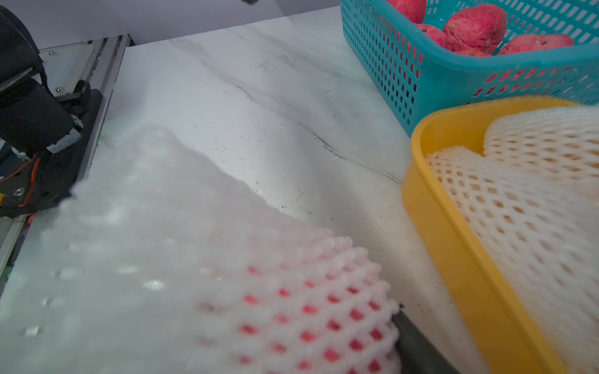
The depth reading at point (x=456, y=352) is 0.149 metres.
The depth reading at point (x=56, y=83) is 0.353 metres.
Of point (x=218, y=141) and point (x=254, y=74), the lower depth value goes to point (x=218, y=141).
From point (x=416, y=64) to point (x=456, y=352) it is 0.210 metres.
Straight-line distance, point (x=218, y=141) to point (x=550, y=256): 0.276 metres.
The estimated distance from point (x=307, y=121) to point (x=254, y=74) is 0.138 metres.
